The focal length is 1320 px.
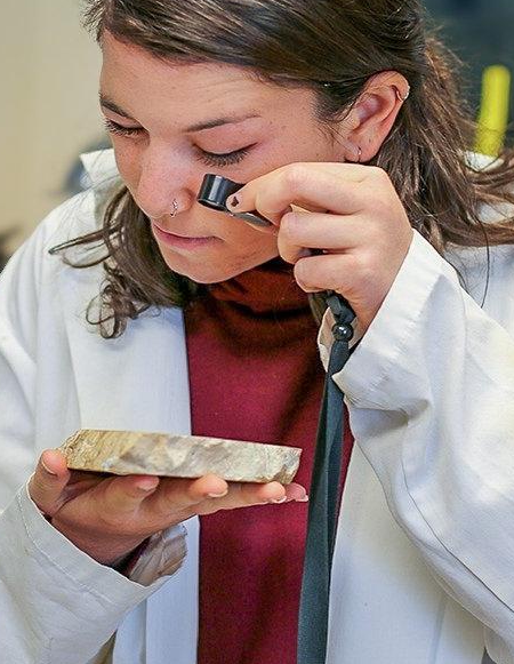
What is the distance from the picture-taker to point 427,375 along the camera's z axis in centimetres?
84

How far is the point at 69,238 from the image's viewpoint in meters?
1.19

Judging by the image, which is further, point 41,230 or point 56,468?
point 41,230

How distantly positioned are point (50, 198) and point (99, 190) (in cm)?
135

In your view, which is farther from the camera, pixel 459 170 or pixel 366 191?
pixel 459 170

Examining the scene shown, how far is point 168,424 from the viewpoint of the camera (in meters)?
1.09

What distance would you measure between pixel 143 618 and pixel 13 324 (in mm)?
287

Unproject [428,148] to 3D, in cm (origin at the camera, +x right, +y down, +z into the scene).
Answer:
(14, -15, 107)

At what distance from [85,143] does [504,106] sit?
80 centimetres

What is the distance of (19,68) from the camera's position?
251cm

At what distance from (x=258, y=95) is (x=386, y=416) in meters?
0.24

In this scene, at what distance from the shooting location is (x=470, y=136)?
3.79ft

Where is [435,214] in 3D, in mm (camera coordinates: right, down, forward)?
(145, -95, 1065)

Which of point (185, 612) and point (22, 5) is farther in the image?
point (22, 5)

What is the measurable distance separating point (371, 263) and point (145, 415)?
0.32m

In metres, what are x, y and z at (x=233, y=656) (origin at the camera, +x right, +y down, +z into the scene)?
(-0.02, 0.26, 1.07)

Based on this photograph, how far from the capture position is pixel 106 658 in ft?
3.62

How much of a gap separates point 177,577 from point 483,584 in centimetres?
28

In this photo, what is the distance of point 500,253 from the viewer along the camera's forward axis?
107 centimetres

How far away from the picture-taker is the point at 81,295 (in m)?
1.14

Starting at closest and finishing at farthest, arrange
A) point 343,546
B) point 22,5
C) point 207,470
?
1. point 207,470
2. point 343,546
3. point 22,5

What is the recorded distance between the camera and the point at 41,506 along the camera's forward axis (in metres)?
0.95

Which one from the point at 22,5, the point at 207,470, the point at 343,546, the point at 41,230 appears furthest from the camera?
the point at 22,5
